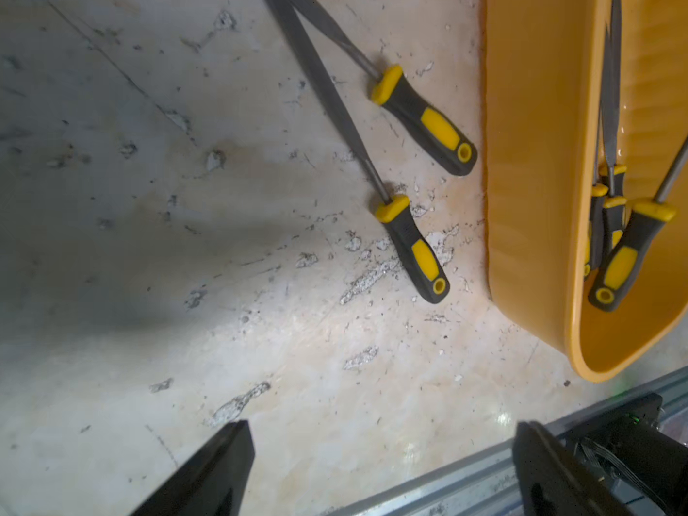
Q1. What is the depth gap between the gripper fingertips and the shallow yellow-orange tray @ [547, 0], along the approach direction only?
1) 0.099 meters
2) 0.054 meters
3) 0.181 meters
4) 0.029 meters
A1. 1

Q2. From the jaws, how far left or right is the shallow yellow-orange tray @ [547, 0]?
1) left 0.064 meters
2) right 0.064 meters
A2. 2

Q3. Compute the up-down displacement of the shallow yellow-orange tray @ [547, 0] from the gripper's pointing axis in the end effector's frame.
1) up 0.114 meters
2) down 0.114 meters
A3. 1

